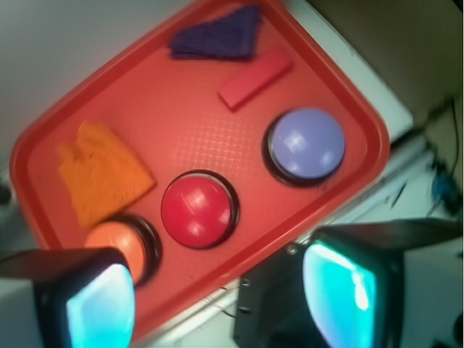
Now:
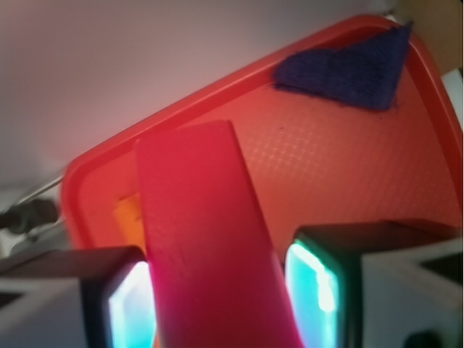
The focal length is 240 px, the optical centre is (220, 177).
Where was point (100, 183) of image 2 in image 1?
[43, 153]
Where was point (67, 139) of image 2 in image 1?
[12, 111]
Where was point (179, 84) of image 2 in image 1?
[96, 52]
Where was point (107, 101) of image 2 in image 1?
[42, 70]
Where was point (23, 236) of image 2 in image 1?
out of view
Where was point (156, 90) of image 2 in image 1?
[79, 57]
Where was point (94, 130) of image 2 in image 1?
[34, 100]
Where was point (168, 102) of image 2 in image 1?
[91, 70]
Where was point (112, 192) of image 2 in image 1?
[53, 157]
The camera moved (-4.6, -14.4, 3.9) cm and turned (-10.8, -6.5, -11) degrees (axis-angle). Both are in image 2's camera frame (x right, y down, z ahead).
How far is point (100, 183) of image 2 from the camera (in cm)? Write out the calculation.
Match in image 1: (43, 153)
Lens distortion: too large to triangulate
Estimated depth ≈ 28.4 cm
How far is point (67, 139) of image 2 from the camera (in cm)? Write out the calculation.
Match in image 1: (12, 111)
Lens distortion: too large to triangulate
Estimated depth ≈ 24.5 cm
